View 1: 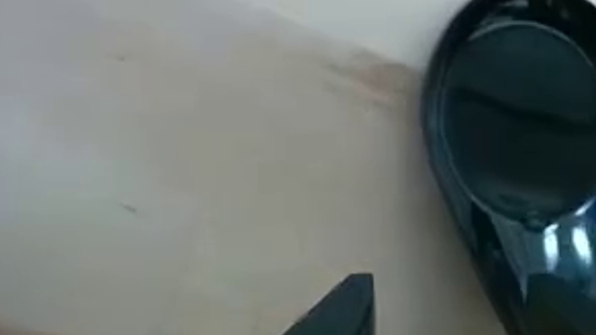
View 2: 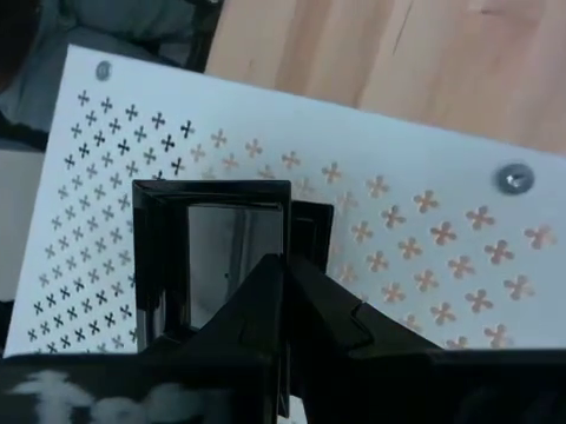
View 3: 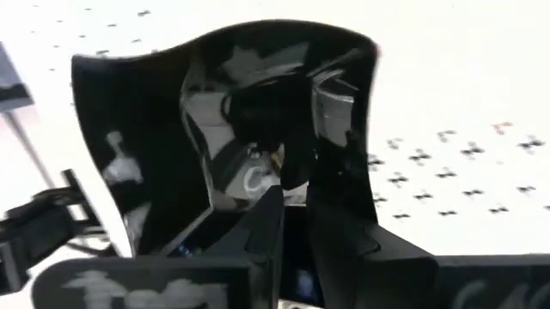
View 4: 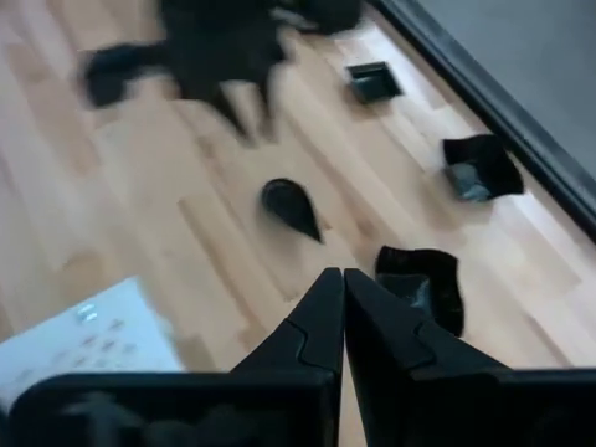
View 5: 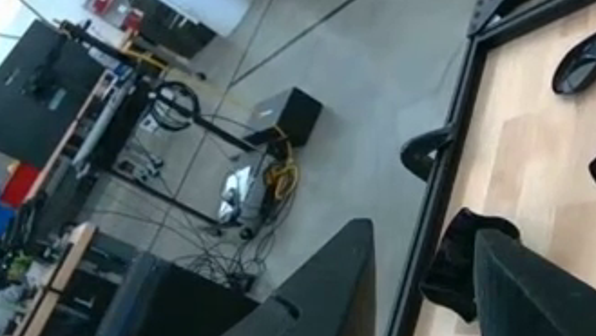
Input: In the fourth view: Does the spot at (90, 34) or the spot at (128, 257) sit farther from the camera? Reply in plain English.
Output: The spot at (90, 34).
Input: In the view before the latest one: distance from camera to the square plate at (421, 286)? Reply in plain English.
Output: The depth is 0.425 metres.
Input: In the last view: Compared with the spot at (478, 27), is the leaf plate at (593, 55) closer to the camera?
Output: Yes
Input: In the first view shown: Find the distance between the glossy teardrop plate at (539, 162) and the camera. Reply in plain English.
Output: That's 0.131 metres.
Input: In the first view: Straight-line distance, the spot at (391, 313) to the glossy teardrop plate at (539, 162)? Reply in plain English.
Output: approx 0.044 metres
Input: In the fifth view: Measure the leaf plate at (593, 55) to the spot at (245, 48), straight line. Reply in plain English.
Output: About 5.193 metres apart.
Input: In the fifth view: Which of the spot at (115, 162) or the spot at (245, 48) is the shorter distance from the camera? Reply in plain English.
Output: It looks like the spot at (115, 162) is nearer.
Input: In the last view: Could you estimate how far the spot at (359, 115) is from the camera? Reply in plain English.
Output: It's about 3.121 metres away.
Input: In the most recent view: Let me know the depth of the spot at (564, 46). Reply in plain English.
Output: 0.560 metres.
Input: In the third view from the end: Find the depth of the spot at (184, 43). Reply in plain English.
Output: Close to 0.103 metres.
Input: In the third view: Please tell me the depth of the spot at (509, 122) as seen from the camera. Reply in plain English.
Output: About 0.086 metres from the camera.
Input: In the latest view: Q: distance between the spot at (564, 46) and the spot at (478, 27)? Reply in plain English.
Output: Roughly 0.136 metres.
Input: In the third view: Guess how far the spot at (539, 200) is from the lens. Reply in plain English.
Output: The depth is 0.093 metres.
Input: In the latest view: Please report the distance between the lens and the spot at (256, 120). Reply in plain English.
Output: 3.800 metres or so.
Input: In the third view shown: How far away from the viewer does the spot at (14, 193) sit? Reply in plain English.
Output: It's about 1.496 metres away.
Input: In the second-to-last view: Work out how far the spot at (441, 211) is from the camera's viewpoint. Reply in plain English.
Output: Around 0.472 metres.
